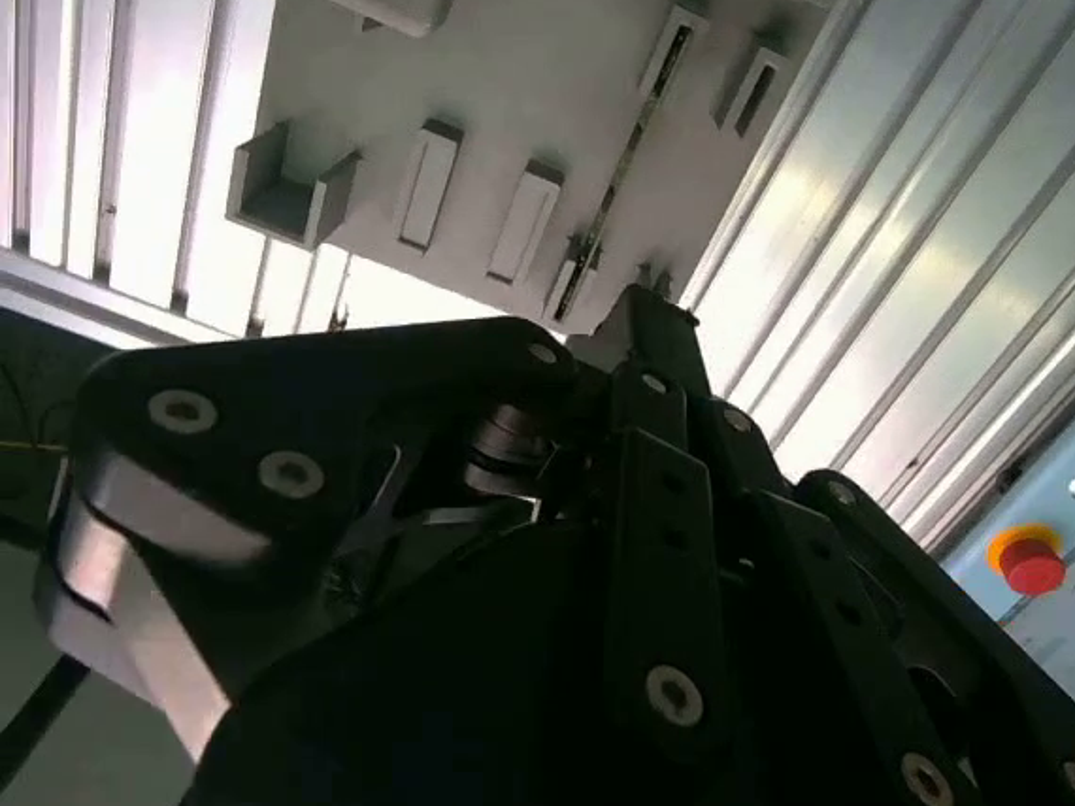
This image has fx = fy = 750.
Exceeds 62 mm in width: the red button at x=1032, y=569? no
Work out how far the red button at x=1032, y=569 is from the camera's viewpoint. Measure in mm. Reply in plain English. I'd estimate 380 mm.
